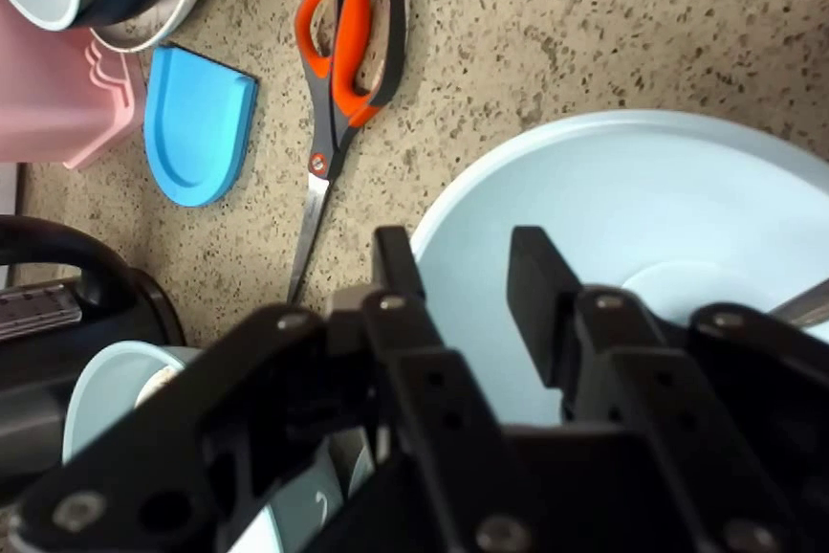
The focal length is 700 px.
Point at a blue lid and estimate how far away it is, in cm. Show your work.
Location: (199, 95)
Endpoints: (181, 204), (207, 59)
Size in pixels = sqrt((207 - 181)^2 + (204 - 59)^2) = 147 px
Real size: about 10.1 cm
Depth = focal length * real size / size in pixels = 700 * 10.1 / 147 = 48.1 cm
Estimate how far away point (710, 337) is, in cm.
12.0
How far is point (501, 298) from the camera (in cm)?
30.2
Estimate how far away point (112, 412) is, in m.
0.458
